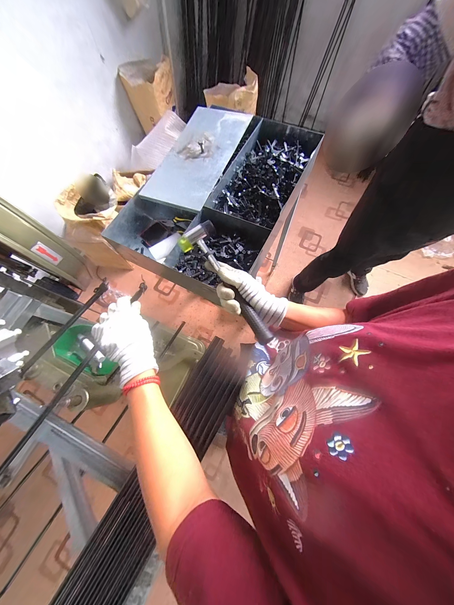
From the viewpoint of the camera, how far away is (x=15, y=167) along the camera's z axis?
133.9 centimetres

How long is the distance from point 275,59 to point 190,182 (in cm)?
208.6

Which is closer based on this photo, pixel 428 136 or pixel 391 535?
pixel 391 535

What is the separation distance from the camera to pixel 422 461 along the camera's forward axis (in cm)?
11.6

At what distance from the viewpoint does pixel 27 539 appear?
0.994m

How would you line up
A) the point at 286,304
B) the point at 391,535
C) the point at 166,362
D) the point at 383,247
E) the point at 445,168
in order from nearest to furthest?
1. the point at 391,535
2. the point at 286,304
3. the point at 445,168
4. the point at 383,247
5. the point at 166,362

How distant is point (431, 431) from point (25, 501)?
185.7 cm

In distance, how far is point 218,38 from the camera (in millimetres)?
1551

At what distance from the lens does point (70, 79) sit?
1.177 m

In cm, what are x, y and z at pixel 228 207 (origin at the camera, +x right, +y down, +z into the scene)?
(0.3, -28.7, 60.2)

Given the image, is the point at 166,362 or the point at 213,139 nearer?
the point at 213,139

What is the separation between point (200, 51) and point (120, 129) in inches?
39.19

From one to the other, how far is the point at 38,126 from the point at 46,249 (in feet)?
4.825

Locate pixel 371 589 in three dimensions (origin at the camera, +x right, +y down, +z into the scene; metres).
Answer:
(0.072, 0.143, 0.100)

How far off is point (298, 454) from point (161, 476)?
176mm

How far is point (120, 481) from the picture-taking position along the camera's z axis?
1.005ft

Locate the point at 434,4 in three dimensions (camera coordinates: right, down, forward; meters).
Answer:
(0.380, -0.545, 0.366)

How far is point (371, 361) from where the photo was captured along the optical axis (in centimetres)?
17.8

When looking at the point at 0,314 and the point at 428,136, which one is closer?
the point at 0,314

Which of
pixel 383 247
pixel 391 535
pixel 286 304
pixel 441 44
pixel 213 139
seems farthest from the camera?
pixel 383 247

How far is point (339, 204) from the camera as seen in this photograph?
169.5 centimetres

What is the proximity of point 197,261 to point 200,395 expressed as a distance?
0.344m

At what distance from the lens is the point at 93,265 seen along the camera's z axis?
61.30 inches
